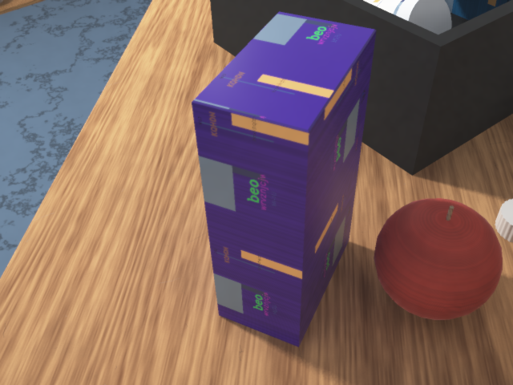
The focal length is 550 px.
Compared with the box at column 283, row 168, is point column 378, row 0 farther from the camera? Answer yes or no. Yes
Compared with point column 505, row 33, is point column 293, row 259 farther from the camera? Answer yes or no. No
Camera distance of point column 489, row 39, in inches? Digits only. 16.6
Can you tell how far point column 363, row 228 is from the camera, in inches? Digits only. 16.7
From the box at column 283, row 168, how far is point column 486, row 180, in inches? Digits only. 10.7
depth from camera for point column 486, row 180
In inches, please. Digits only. 18.2
